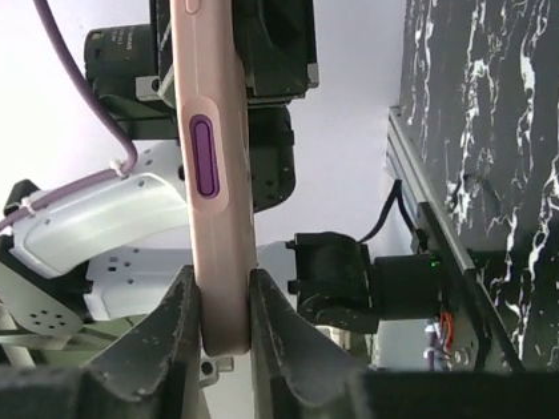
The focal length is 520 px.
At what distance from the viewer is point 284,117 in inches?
13.77

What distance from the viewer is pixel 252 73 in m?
0.181

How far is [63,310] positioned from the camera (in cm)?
44.0

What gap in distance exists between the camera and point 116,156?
77.2 cm

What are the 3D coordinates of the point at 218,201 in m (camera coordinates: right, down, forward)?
(-0.014, -0.002, 0.123)

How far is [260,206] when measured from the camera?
14.20 inches

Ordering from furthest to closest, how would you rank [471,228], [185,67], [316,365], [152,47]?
[471,228] → [152,47] → [185,67] → [316,365]

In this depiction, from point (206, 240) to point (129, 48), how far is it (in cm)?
20.8

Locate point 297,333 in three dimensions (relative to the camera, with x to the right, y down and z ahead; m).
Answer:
(0.003, 0.022, 0.095)

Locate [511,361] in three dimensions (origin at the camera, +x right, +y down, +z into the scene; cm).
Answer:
(16.3, 10.7, 38.2)

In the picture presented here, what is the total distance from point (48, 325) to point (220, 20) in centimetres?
41.8

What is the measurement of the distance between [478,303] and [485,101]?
16.1cm

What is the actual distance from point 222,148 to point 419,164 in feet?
1.678

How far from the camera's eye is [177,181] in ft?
1.180

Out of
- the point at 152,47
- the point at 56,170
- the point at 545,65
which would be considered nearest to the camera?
the point at 152,47

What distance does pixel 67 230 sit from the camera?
392 millimetres

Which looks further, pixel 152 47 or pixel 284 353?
pixel 152 47

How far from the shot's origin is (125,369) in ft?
0.252

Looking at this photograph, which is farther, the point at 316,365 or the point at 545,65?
the point at 545,65

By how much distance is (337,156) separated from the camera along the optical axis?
2.600 feet

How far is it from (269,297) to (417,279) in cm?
40.7

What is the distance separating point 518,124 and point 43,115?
63.5cm

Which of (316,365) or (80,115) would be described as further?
(80,115)
